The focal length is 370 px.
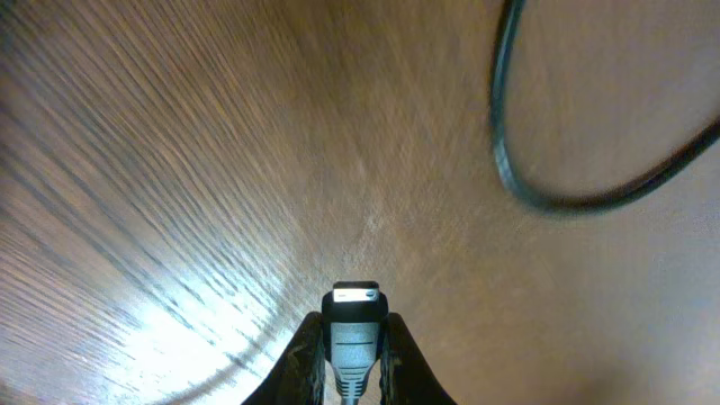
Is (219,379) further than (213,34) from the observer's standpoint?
Yes

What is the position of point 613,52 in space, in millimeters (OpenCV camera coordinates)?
(98, -58, 140)

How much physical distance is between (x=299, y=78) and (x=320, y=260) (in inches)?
2.75

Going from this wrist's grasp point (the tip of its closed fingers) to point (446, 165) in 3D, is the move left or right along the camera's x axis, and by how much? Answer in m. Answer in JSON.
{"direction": "right", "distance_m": 0.034}

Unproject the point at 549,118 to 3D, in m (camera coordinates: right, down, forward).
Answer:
(0.076, -0.034, 0.146)

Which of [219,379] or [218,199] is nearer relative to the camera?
[218,199]

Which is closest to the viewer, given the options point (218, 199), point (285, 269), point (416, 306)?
point (218, 199)

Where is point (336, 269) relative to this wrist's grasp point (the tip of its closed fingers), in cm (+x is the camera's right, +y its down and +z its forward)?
(-0.9, -0.7, 5.5)

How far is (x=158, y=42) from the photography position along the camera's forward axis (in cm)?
9.4

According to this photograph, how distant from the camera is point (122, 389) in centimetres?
14.6

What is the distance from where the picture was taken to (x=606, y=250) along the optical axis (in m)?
0.205

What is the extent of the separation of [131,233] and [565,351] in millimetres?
269

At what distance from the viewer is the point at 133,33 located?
0.091 meters

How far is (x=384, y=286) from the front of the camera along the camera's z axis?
0.163 meters

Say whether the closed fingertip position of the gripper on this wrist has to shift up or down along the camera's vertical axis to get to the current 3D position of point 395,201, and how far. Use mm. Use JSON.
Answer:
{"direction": "up", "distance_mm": 34}

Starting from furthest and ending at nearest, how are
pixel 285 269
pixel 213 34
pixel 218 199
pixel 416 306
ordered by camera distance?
pixel 416 306, pixel 285 269, pixel 218 199, pixel 213 34

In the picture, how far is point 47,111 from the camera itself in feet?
0.308

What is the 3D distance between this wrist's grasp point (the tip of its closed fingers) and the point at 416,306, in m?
0.088

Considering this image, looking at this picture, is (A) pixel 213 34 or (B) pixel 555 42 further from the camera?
(B) pixel 555 42

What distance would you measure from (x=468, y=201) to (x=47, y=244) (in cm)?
14.8

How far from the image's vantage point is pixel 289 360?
0.222ft

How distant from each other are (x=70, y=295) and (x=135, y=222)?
0.035 m

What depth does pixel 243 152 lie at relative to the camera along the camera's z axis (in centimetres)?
11.5

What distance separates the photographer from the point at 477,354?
21.6 centimetres

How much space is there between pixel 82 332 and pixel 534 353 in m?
0.245

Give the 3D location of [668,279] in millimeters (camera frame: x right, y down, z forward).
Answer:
(210, 52, 246)

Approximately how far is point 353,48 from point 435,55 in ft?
0.092
